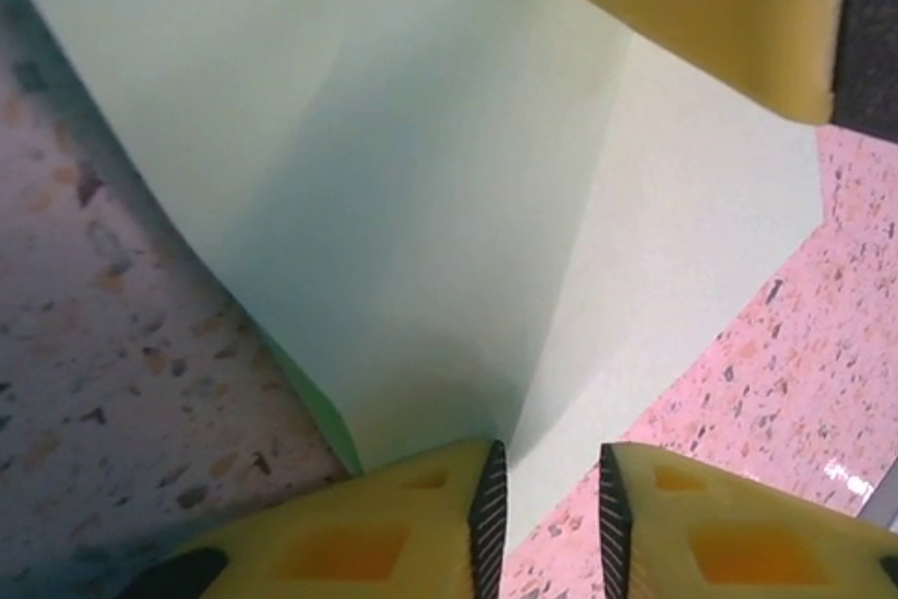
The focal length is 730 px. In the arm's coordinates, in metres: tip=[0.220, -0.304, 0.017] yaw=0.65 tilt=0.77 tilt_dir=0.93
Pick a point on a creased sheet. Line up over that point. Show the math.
Creased sheet: at (449, 195)
Spot straight below the gripper: (515, 453)
Error right in the picture ~ -0.010 m
Error up in the picture ~ 0.039 m
Picture right, in the arm's axes = (cos(yaw), sin(yaw)) = (cos(0.65), sin(0.65)) = (0.796, 0.605)
Picture up, in the arm's axes = (-sin(yaw), cos(yaw)) = (-0.605, 0.796)
Move = error right * picture right + error up * picture up = -0.010 * (0.796, 0.605) + 0.039 * (-0.605, 0.796) = (-0.032, 0.025) m
Goal = tip + move = (0.220, -0.304) + (-0.032, 0.025) = (0.188, -0.279) m
Distance to move = sqrt((-0.032)**2 + 0.025**2) = 0.041 m
Lined up before moving (within 0.02 m)? 0.041 >= 0.02, so no
